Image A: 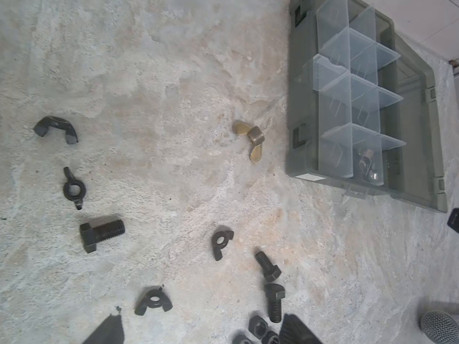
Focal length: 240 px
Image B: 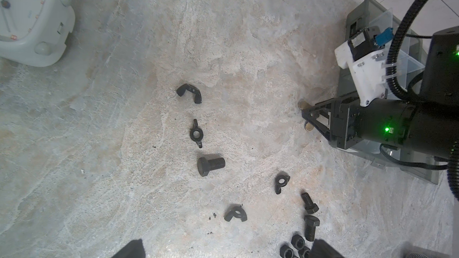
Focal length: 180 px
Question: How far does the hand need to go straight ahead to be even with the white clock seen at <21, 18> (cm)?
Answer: ~15.8 cm

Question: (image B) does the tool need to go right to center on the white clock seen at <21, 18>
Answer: no

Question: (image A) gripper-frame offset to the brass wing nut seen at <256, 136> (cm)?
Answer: right by 7.6 cm, then up by 0.3 cm, then forward by 25.2 cm

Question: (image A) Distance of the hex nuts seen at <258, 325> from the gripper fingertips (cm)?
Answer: ~24.3 cm

